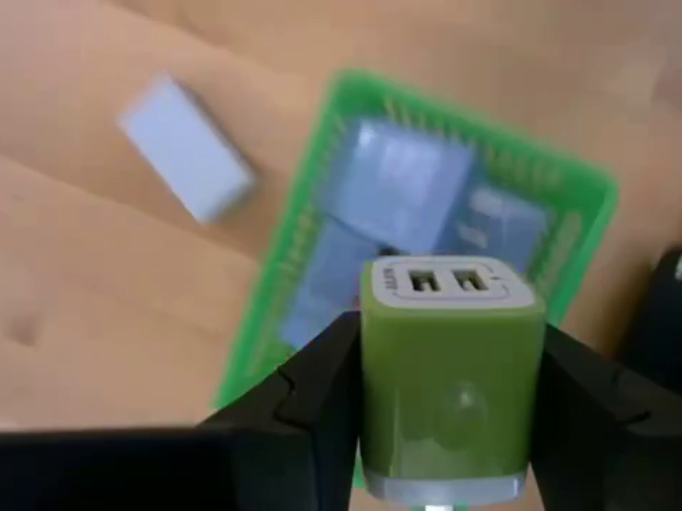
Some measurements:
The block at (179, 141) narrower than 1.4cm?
no
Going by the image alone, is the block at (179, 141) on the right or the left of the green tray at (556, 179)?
left
